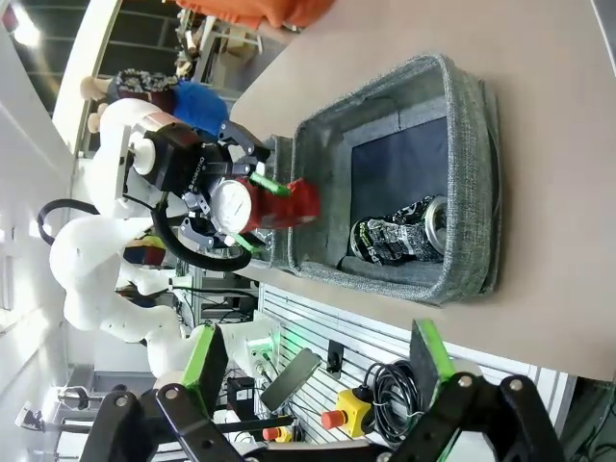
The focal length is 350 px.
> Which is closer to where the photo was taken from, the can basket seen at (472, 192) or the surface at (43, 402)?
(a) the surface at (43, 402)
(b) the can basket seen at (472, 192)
b
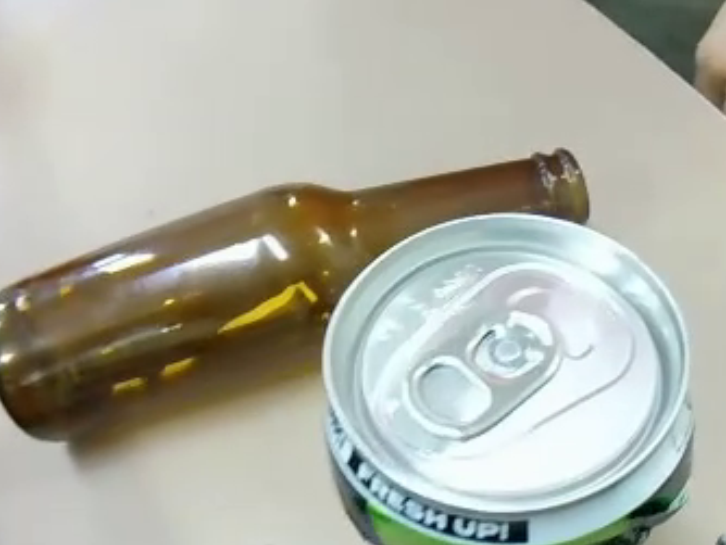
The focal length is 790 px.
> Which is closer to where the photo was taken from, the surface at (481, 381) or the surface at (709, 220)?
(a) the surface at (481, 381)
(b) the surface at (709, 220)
a
